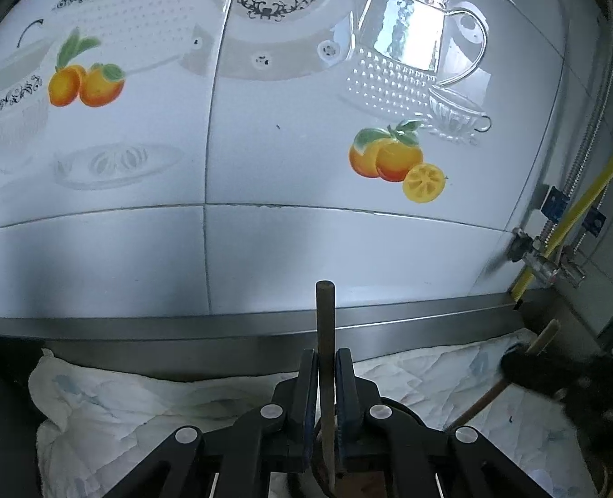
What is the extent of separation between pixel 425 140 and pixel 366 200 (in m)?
0.07

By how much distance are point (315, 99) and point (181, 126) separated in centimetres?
8.8

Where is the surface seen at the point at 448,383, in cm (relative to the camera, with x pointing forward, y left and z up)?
(32.5, -20.0, -18.6)

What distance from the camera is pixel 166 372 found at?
233 millimetres

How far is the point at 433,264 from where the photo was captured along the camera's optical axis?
0.940 ft

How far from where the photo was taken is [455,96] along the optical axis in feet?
0.59

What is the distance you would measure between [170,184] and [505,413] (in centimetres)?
49.9

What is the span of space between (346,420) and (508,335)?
48.9 cm

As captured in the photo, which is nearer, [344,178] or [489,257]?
[344,178]

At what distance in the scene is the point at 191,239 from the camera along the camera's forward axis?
0.20 m

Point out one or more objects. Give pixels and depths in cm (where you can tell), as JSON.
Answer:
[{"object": "yellow hose", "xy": [599, 186]}, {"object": "thin dark stick", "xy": [325, 313], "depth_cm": 10.9}, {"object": "steel ledge", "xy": [190, 327], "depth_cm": 23.0}, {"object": "white quilted cloth", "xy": [154, 413], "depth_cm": 23.4}]

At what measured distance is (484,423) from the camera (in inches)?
10.83

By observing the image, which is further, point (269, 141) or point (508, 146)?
point (508, 146)

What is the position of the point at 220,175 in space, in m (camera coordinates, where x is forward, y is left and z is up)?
(0.181, 0.059, 0.051)

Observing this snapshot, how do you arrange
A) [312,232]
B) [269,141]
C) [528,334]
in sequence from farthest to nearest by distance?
[528,334] > [312,232] > [269,141]

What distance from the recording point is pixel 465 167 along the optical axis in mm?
222

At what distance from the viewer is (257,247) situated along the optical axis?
0.22m

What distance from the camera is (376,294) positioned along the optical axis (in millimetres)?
289
